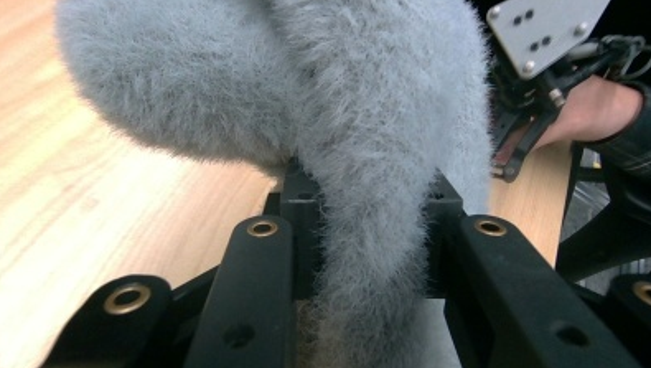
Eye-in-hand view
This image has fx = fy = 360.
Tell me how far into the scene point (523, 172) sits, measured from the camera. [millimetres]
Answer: 344 millimetres or so.
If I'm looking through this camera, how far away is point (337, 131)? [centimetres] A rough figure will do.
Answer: Depth: 9 centimetres.
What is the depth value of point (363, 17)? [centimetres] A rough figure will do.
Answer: It's roughly 8 centimetres from the lens.
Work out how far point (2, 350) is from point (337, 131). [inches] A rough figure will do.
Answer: It's about 9 inches.
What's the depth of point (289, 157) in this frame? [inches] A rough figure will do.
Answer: I'd say 4 inches.
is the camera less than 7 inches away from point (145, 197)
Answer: No
